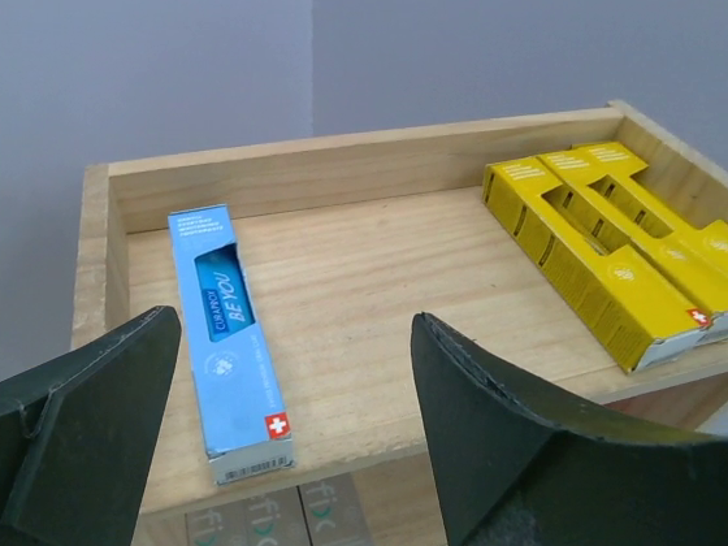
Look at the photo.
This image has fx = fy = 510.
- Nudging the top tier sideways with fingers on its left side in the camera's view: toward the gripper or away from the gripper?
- Away from the gripper
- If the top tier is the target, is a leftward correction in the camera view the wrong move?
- Yes
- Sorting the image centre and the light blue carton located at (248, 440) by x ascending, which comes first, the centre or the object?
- The object
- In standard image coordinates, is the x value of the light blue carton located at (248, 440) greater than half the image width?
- No
